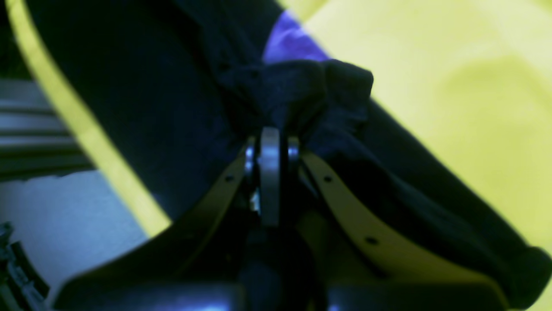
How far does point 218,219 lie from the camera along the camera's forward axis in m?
0.07

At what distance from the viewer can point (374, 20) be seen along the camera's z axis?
168 mm

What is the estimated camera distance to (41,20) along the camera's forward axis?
218 mm

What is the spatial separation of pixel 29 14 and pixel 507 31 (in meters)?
0.40

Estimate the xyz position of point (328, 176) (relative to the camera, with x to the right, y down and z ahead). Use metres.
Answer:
(0.019, 0.007, 0.088)

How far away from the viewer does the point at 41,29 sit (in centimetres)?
21.8

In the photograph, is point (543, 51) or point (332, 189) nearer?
point (332, 189)

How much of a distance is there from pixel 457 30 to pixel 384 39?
47 millimetres

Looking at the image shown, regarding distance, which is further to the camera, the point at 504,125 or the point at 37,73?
the point at 37,73

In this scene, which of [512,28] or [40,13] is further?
[40,13]

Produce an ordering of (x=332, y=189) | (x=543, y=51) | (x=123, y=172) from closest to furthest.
(x=332, y=189)
(x=543, y=51)
(x=123, y=172)

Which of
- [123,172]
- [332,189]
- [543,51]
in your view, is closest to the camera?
[332,189]

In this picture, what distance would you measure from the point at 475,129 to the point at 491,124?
10 millimetres

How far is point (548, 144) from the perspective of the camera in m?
0.16

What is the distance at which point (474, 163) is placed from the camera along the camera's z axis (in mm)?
165

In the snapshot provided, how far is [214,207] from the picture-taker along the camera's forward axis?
7.1 centimetres

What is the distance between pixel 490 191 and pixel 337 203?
0.16 meters

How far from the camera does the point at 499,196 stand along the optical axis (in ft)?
0.54

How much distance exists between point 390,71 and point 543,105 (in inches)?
4.01

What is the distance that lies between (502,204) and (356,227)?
17.1 cm

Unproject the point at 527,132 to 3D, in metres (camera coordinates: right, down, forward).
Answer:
(0.171, -0.016, 0.158)

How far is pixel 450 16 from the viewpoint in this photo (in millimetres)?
159

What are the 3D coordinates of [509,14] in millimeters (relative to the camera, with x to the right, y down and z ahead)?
(154, -94, 153)
